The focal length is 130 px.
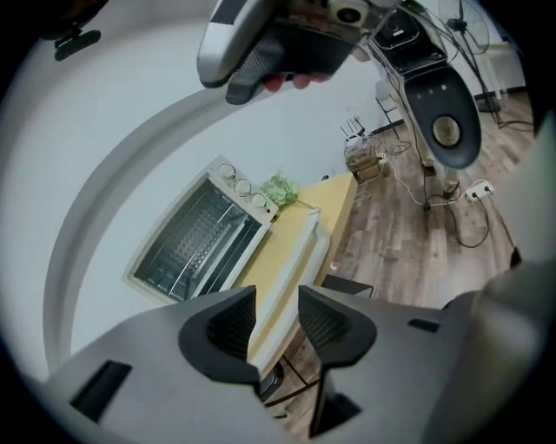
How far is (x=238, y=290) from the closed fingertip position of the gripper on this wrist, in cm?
4.5

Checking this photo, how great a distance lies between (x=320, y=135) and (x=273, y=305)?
5.181 feet

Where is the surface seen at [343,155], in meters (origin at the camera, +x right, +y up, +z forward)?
(0.834, 0.842, 1.470)

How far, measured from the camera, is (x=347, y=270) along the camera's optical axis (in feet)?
2.828

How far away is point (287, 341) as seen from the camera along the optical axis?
0.526 ft

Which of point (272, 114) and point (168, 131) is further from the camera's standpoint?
point (272, 114)

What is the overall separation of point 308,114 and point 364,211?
1178mm

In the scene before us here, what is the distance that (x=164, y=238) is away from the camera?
0.291m

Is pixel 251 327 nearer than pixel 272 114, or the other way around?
pixel 251 327

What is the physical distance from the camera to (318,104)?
132.8 cm

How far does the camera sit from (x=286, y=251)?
301mm

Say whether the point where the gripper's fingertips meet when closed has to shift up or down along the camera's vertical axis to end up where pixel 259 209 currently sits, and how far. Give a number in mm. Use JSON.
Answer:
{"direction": "up", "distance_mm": 90}

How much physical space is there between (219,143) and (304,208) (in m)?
0.723

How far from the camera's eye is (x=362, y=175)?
1.352 meters

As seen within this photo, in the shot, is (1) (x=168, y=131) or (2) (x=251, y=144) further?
(2) (x=251, y=144)

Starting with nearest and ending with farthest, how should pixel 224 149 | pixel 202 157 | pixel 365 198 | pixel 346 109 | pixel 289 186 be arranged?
pixel 289 186 < pixel 202 157 < pixel 224 149 < pixel 365 198 < pixel 346 109

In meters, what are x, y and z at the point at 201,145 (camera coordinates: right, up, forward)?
(-0.460, 0.458, 0.654)

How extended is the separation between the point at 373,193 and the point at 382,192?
0.099 meters

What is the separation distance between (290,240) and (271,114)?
3.744ft

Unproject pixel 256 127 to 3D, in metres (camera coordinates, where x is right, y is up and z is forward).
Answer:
(-0.161, 0.713, 0.856)

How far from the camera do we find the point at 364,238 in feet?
3.041

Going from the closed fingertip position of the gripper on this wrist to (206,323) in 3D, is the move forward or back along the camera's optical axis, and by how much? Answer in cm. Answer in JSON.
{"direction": "back", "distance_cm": 6.6}

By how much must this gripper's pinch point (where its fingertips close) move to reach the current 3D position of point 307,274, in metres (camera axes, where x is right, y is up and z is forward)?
(0.038, -0.029, 0.082)

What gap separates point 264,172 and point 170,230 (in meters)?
0.703

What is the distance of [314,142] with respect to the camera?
3.851 ft

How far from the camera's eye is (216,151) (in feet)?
2.308

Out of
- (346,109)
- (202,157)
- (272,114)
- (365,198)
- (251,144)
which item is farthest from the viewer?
(346,109)
